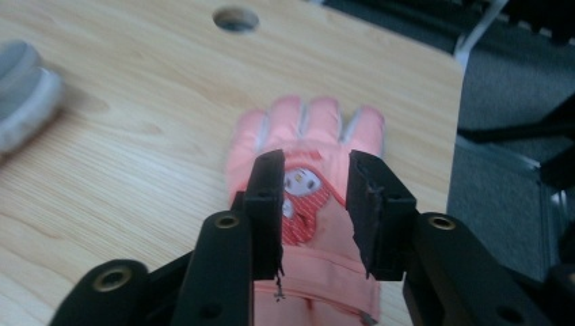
- Pixel x=543, y=222 vs pixel x=393, y=30: is the first one nearer the camera?
A) Yes
B) No
- A
- Determine whether pixel x=543, y=167 is located at a distance greater than 80 inches from the camera.
A) No
B) Yes
- A
- Please report the distance between the lens and pixel x=296, y=272.
A) 9.8 inches
B) 5.3 inches
- B
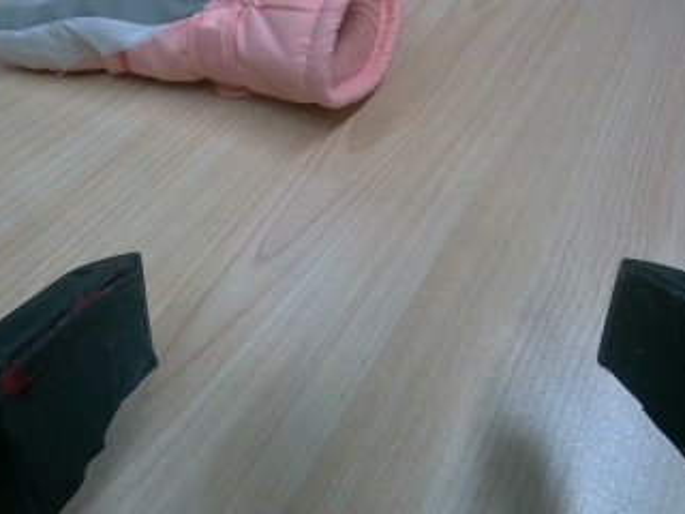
- Pixel x=48, y=225 vs pixel x=332, y=395: is the first one nearer the camera?
A) Yes
B) No
- B
- Determine whether pixel x=484, y=455 is located at a distance greater than 10 inches from the camera.
A) Yes
B) No
- B
- Please report the distance between the lens and pixel x=172, y=292.
A) 5.5 inches
B) 2.6 inches
- A
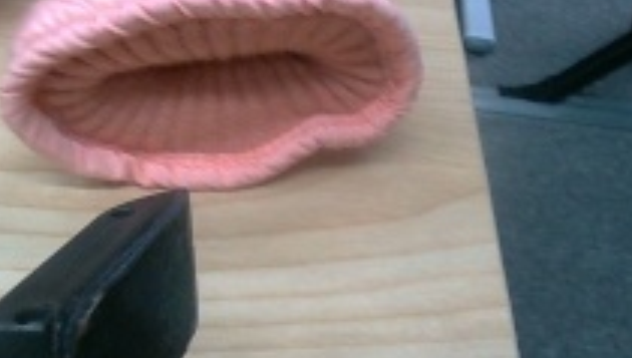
- Pixel x=513, y=254 vs pixel x=82, y=347: is the first one nearer the camera?
A) No
B) Yes
- A
- Determine whether pixel x=552, y=287 is located at a distance greater than 20 inches from the camera.
A) No
B) Yes
- B
- Please report the distance between the lens and pixel x=242, y=212.
A) 23.7 inches
B) 12.6 inches
C) 6.7 inches
- C
